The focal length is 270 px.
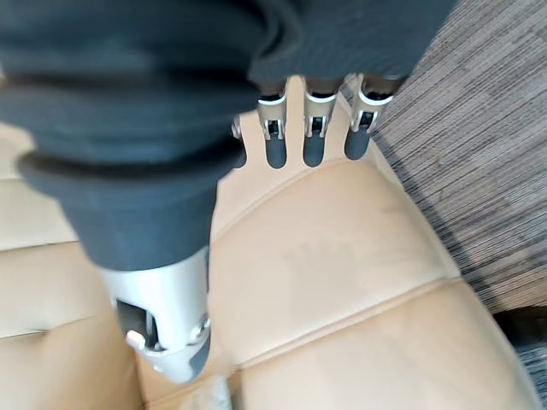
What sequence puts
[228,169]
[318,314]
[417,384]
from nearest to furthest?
[228,169], [417,384], [318,314]

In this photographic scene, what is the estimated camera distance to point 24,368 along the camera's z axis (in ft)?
1.557

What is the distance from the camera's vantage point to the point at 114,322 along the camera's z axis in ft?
1.875

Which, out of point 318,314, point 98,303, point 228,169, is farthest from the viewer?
point 98,303

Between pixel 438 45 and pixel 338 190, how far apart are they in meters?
0.553

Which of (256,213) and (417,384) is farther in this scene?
(256,213)

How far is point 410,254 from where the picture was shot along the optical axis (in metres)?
0.294

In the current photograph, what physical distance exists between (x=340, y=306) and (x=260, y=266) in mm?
116

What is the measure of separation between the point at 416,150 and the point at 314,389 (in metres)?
0.552

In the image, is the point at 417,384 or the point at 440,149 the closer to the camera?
the point at 417,384

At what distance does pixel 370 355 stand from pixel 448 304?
0.093 meters

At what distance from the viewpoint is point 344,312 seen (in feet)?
0.955

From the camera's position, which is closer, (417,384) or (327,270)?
(417,384)

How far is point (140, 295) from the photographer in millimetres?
63

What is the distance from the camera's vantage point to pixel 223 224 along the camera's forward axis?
41.9 cm

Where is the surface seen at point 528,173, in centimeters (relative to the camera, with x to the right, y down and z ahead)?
(49.0, -8.4, 49.1)

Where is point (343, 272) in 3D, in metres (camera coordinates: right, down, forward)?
(0.090, 0.060, 0.300)

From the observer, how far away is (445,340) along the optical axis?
252mm

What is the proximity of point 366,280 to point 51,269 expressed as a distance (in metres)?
0.636

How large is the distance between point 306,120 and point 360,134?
1.34 inches

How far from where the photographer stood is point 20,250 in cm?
57.3

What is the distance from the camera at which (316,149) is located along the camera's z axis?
167 millimetres

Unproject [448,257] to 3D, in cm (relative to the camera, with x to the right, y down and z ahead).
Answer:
(22.5, 4.6, 32.7)
